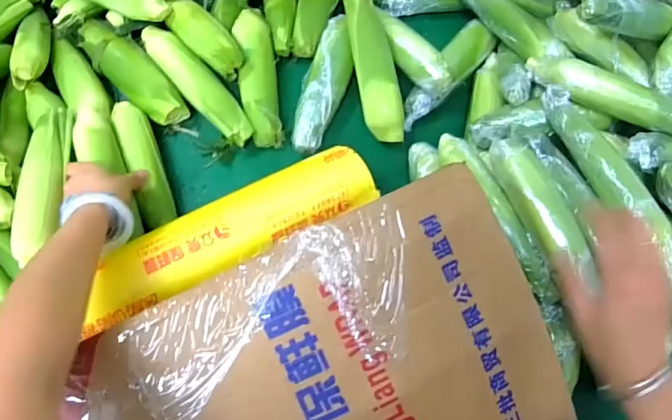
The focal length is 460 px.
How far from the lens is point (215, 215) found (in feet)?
1.519

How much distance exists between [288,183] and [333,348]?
207mm

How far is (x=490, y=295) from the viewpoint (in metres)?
0.371

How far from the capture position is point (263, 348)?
33.6 cm

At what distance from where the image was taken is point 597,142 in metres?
0.449

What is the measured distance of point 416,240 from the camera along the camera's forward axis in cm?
37.6

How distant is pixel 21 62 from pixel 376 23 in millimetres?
481

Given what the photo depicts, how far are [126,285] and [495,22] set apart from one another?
0.584m

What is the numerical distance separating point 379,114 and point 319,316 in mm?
324

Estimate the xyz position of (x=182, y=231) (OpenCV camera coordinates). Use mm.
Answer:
(-154, 21, 447)

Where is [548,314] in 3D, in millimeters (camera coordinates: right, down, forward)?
(230, 99, 446)

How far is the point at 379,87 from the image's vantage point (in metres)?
0.584

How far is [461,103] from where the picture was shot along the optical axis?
2.150 feet

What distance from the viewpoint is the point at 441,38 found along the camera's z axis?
701mm

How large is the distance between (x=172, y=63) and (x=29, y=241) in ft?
0.989

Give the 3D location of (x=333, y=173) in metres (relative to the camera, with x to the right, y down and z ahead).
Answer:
(-0.002, -0.040, 0.508)

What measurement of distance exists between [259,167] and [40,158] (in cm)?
27.8

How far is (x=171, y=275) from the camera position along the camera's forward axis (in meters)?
0.429
